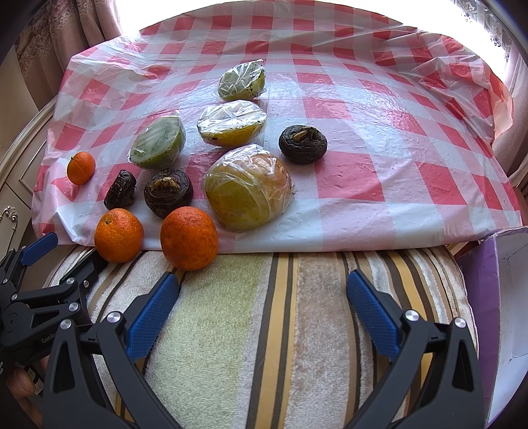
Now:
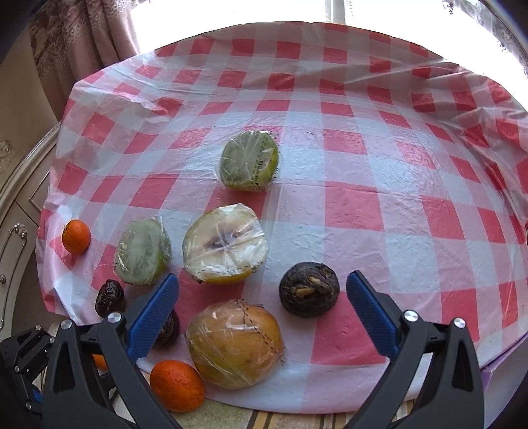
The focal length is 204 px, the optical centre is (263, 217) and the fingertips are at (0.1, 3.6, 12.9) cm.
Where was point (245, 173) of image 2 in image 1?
[241, 86]
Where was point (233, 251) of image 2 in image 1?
[240, 118]
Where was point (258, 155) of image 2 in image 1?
[250, 74]
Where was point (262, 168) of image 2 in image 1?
[255, 79]
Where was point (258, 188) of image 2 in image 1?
[252, 95]
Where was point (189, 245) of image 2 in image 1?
[203, 122]
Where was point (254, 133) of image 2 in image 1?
[245, 64]
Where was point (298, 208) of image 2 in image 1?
[283, 110]
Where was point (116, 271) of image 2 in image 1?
[132, 160]
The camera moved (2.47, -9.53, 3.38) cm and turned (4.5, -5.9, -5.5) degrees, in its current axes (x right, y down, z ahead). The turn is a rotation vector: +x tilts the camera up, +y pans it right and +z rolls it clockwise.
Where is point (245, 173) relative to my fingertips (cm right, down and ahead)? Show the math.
Match in image 1: (241, 86)
Lens distortion: too large to triangulate
Depth by eye ≈ 17.4 cm
Right of the camera = (x - centre x) · depth / focal length = (245 - 263) · 17.4 / 204 = -1.5 cm
Down from the camera = (y - centre y) · depth / focal length = (173 - 217) · 17.4 / 204 = -3.8 cm
From the fingertips = (right, down, depth) - fingertips = (-1.5, -3.8, 17.4) - (0.1, 3.6, 12.9) = (-1.6, -7.4, 4.5) cm
Between the fingers? no
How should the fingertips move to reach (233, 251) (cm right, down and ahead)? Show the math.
Match in image 1: (240, 118)
Lens distortion: too large to triangulate
Depth by eye ≈ 13.3 cm
Right of the camera = (x - centre x) · depth / focal length = (233 - 263) · 13.3 / 204 = -2.0 cm
Down from the camera = (y - centre y) · depth / focal length = (251 - 217) · 13.3 / 204 = 2.2 cm
From the fingertips = (right, down, depth) - fingertips = (-2.0, 2.2, 13.3) - (0.1, 3.6, 12.9) = (-2.1, -1.4, 0.4) cm
Between the fingers? maybe
